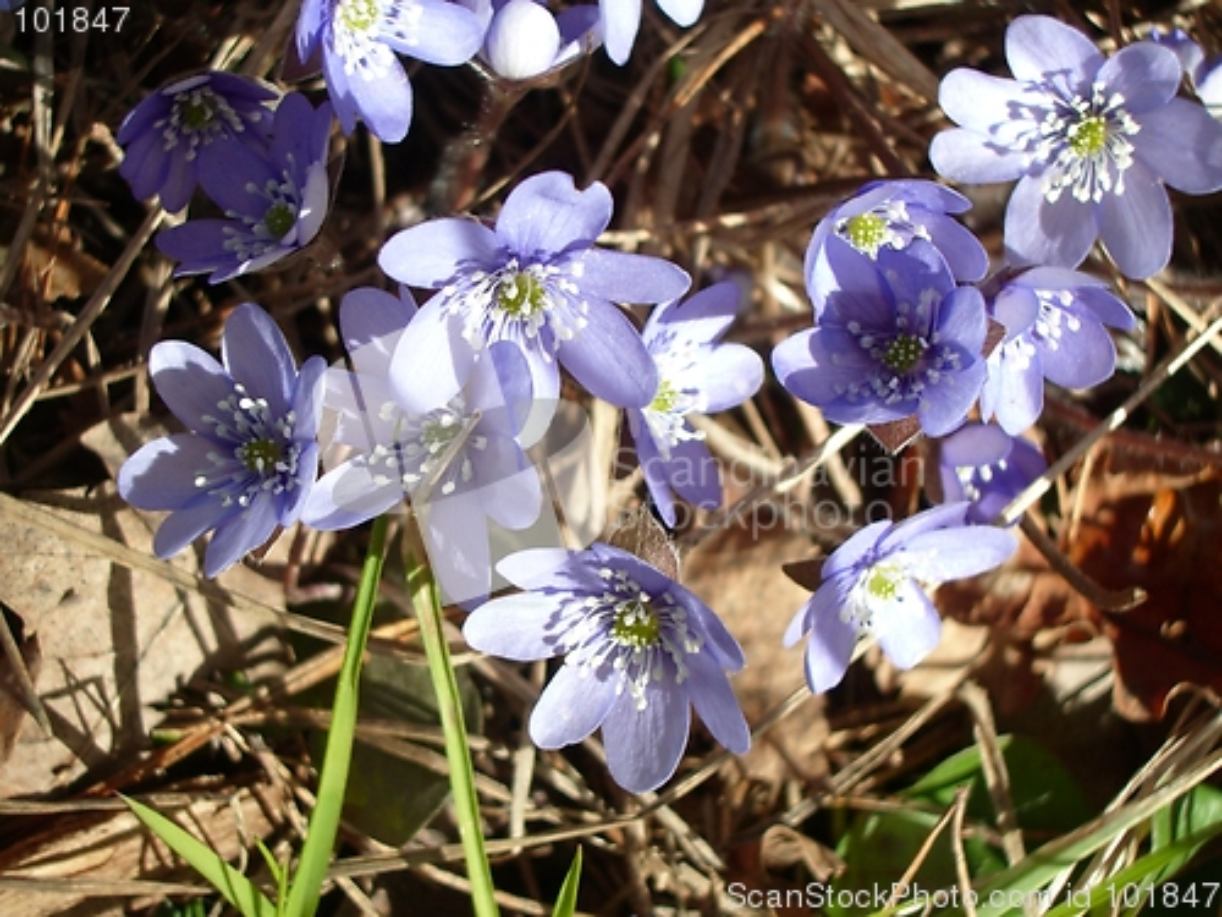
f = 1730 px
Query: Please determine how far apart the purple hepatica flower near [428, 448] and the white flower center near [519, 306] are. (Unit: millimeters) Tell me briefly.
Result: About 16 mm.
Query: Tell me the distance from the viewpoint to the hairy flower stem near [472, 150]. (Unit: millimeters) Tell me briefly.
Result: Somewhere near 178 mm.
Query: What is the depth value of the white flower center near [519, 306] (millimeters)? Tell me briefly.
Result: Depth: 159 mm.
Query: what is distance of the purple hepatica flower near [428, 448] to the camera
(Unit: millimeters) Tell me briefly.
Result: Looks like 161 mm.
Query: Estimate how far from the lens point [384, 55] is. (Unit: millimeters) Tell me briefly.
Result: It's 160 mm away.
Query: Give me the depth of point [890, 250]. (Unit: millimeters) Tell me briefly.
Result: 162 mm from the camera.
Query: Point [890, 250] is how far from the hairy flower stem near [472, 150] (millimeters)? Tell me briefly.
Result: About 45 mm, straight-line.
